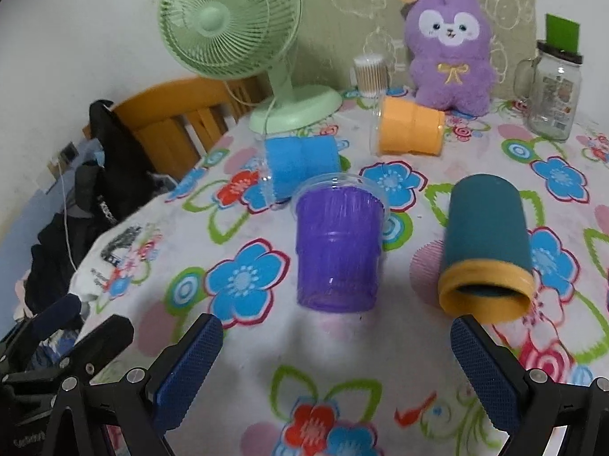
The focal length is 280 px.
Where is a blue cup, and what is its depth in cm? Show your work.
Location: (292, 159)
Opposite edges: (262, 172), (340, 161)
Span in pixels = √((340 − 262)² + (172 − 161)²) = 79 px
True span ≈ 7.7 cm
Distance from the camera = focal length × true span ÷ span in pixels = 280 × 7.7 ÷ 79 = 27.3 cm
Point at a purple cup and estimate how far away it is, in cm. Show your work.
Location: (342, 212)
Opposite edges: (296, 242), (381, 242)
Span in pixels = 381 − 296 = 85 px
True span ≈ 5.8 cm
Distance from the camera = focal length × true span ÷ span in pixels = 280 × 5.8 ÷ 85 = 19.1 cm
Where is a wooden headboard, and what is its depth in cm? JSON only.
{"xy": [154, 113], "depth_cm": 61.5}
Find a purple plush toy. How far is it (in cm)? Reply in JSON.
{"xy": [448, 33], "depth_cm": 28.7}
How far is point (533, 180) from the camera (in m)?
0.250
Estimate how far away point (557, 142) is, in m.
0.288
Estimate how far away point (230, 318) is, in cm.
21.5
